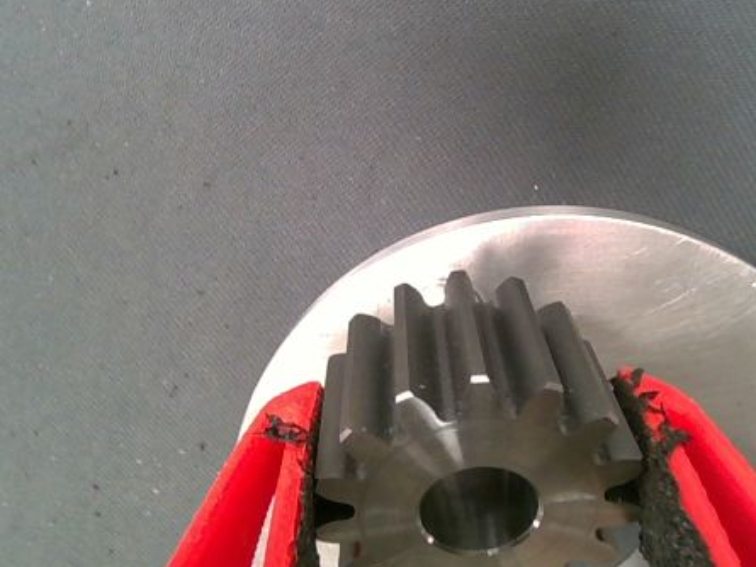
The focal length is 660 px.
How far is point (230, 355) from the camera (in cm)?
14.8
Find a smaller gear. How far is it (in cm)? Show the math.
Pixel: (476, 464)
Edge pixels: (318, 446), (634, 440)
Apparent size = √((634 − 318)² + (446 − 440)²) = 316 px
Physical size ≈ 3.9 cm
Distance from the camera = focal length × physical size / apparent size = 660 × 3.9 / 316 = 8.1 cm
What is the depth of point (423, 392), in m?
0.078
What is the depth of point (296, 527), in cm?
7.0
